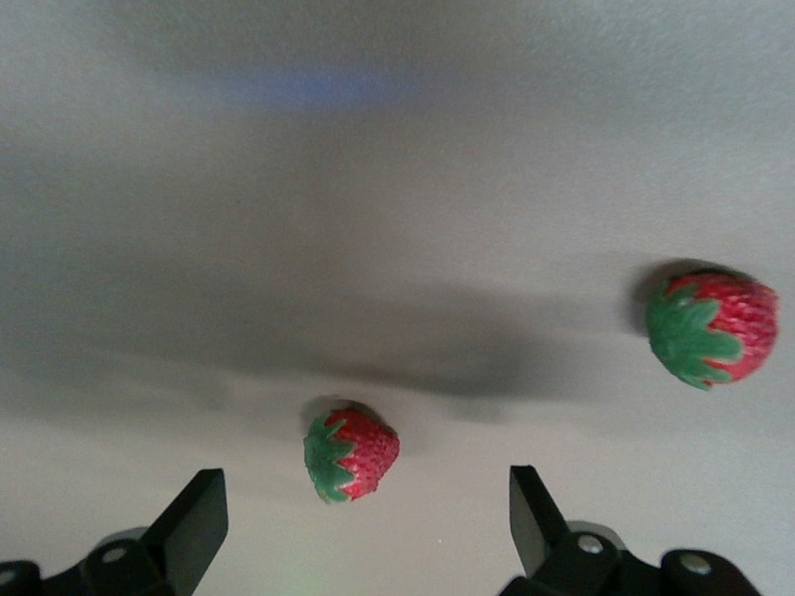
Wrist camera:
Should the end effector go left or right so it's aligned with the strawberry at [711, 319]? Right, no doubt.
